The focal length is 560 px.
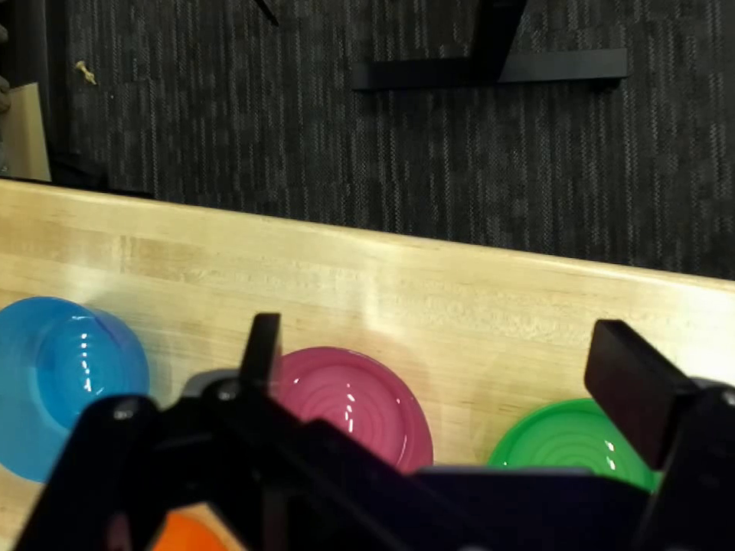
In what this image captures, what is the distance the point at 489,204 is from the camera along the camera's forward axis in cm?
129.1

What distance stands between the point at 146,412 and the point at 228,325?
11.00 inches

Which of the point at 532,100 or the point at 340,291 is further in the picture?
the point at 532,100

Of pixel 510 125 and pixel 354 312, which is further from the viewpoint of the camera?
pixel 510 125

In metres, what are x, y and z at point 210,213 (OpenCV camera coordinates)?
(-0.107, -0.043, 0.378)

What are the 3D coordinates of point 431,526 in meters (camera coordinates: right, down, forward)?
(0.008, 0.032, 0.072)

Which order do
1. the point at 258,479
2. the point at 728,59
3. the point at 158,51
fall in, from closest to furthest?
1. the point at 258,479
2. the point at 728,59
3. the point at 158,51

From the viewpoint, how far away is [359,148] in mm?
1334

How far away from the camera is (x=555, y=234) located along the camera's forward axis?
1270 mm

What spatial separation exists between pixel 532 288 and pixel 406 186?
3.245 feet

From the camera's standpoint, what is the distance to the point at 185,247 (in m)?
0.378

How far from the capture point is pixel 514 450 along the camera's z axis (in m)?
0.355

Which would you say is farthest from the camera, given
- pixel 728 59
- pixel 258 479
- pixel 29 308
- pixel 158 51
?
pixel 158 51

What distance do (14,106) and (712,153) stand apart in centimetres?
149.6

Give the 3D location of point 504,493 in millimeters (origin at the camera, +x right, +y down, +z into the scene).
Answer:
(22, 35, 91)

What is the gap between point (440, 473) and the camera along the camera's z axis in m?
0.096

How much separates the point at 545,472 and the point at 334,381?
0.869 feet

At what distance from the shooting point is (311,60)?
4.401ft

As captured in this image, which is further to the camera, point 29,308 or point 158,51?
point 158,51

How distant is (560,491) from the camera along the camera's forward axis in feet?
0.302

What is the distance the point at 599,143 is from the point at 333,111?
60.2cm

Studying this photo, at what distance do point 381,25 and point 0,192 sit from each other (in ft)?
3.605

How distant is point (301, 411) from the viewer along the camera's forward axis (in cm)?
35.9
